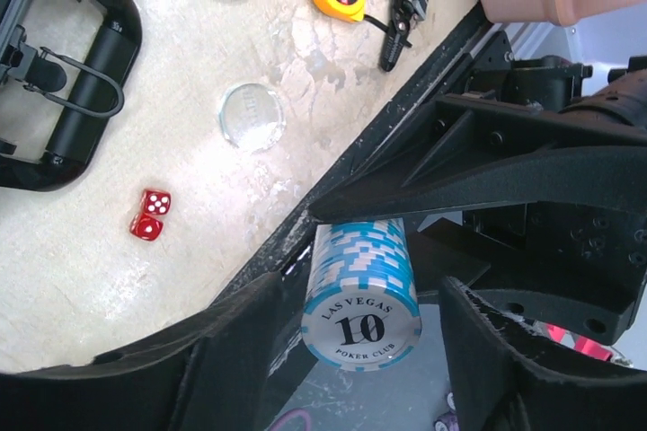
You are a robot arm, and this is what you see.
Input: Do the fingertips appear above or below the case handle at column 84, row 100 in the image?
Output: below
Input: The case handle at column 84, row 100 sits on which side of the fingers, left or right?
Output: left
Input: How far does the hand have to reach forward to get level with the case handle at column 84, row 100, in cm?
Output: roughly 13.8 cm
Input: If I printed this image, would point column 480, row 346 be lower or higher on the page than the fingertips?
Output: lower
